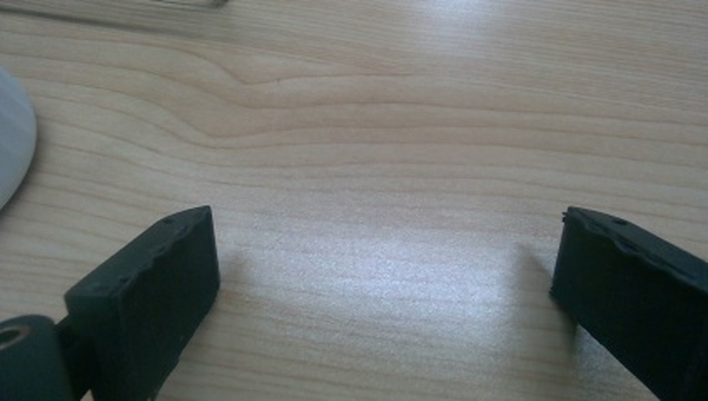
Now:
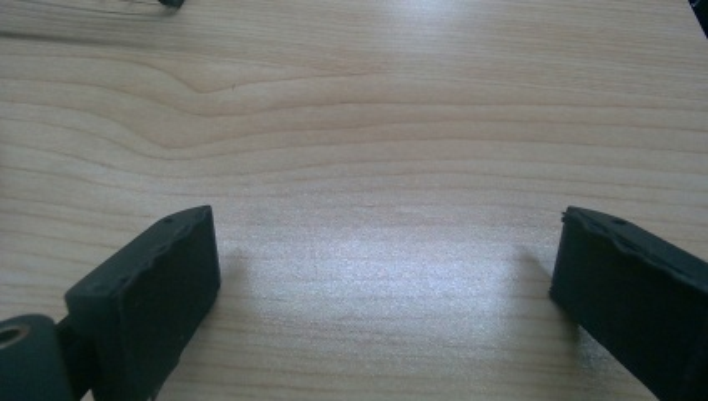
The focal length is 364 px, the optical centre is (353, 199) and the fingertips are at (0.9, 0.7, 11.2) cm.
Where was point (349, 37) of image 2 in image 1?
[395, 37]
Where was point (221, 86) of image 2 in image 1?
[266, 78]
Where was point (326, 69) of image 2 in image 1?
[371, 67]
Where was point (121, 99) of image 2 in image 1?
[169, 86]
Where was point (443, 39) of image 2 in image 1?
[489, 44]
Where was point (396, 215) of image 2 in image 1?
[437, 217]
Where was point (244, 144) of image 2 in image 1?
[287, 137]
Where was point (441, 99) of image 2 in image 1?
[486, 104]
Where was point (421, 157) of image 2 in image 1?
[464, 162]
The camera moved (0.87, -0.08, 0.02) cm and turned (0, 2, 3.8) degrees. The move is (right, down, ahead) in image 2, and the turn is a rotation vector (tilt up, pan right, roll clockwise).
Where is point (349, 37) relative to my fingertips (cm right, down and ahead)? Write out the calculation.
In image 1: (395, 37)
Lens distortion: small
Corrected for the turn = (395, 37) rotated by (0, -2, -3.8) degrees = (371, 35)
Disparity in x = 371 - 349 = 22 px
Pixels from centre = 371 - 353 = 18 px
Depth = (focal length · move right - pixels from centre · move ahead) / disparity = (364 · 0.87 - 18 · 0.02) / 22 = (316.68 - 0.36) / 22 = 316.32 / 22 = 14.4 cm
Right of the camera = (x - centre x) · depth / focal length = (349 - 353) · 14.4 / 364 = -0.2 cm
Down from the camera = (y - centre y) · depth / focal length = (37 - 199) · 14.4 / 364 = -6.4 cm
Offset = (right, down, depth) - fingertips = (-0.2, -6.4, 14.4) - (0.9, 0.7, 11.2) = (-1.1, -7.1, 3.2) cm
Would closing now pinch that exact spot? no
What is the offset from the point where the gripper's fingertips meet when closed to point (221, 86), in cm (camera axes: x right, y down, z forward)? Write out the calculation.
In image 1: (266, 78)
Lens distortion: small
Corrected for the turn = (266, 78) rotated by (0, -2, -3.8) degrees = (245, 83)
Disparity in x = 245 - 221 = 24 px
Pixels from centre = 245 - 353 = -108 px
Depth = (focal length · move right - pixels from centre · move ahead) / disparity = (364 · 0.87 - (-108) · 0.02) / 24 = (316.68 - (-2.16)) / 24 = 318.84 / 24 = 13.3 cm
Right of the camera = (x - centre x) · depth / focal length = (221 - 353) · 13.3 / 364 = -4.8 cm
Down from the camera = (y - centre y) · depth / focal length = (86 - 199) · 13.3 / 364 = -4.1 cm
Offset = (right, down, depth) - fingertips = (-4.8, -4.1, 13.3) - (0.9, 0.7, 11.2) = (-5.7, -4.8, 2.1) cm
Would closing now pinch that exact spot? no
